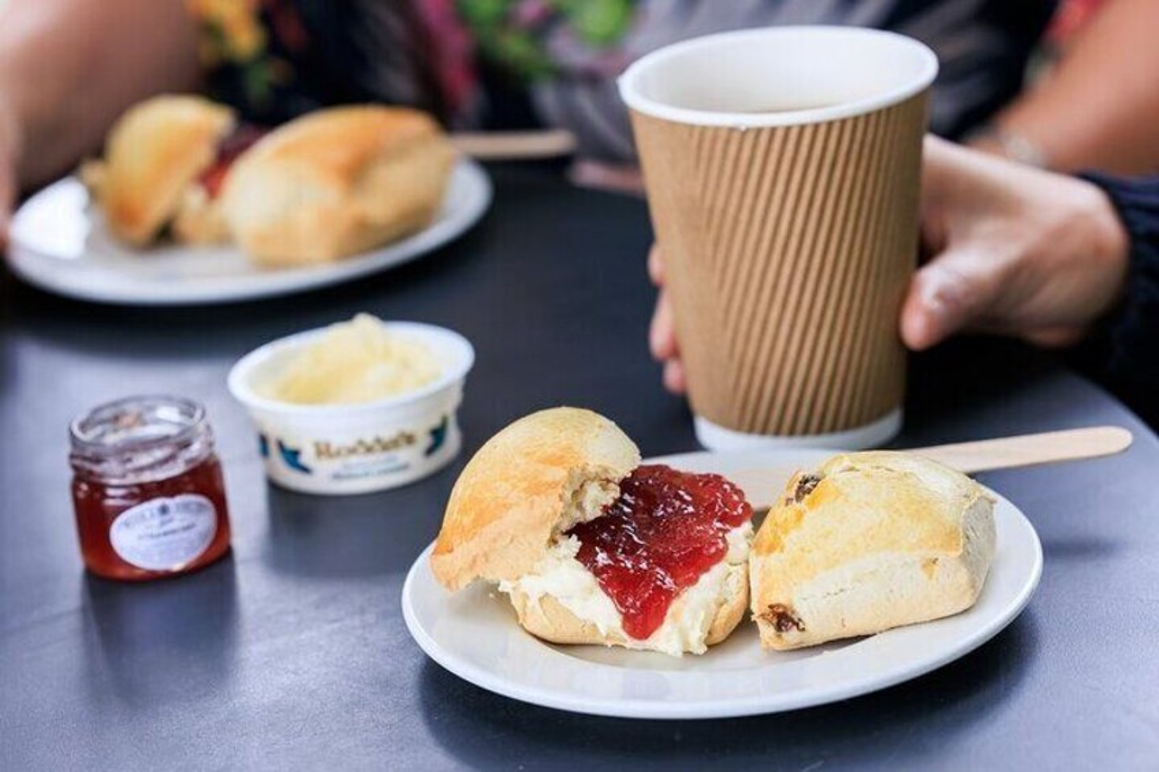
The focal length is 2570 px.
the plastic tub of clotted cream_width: 0.064 metres
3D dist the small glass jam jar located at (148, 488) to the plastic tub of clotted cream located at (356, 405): 0.074 metres
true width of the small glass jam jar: 0.042 metres
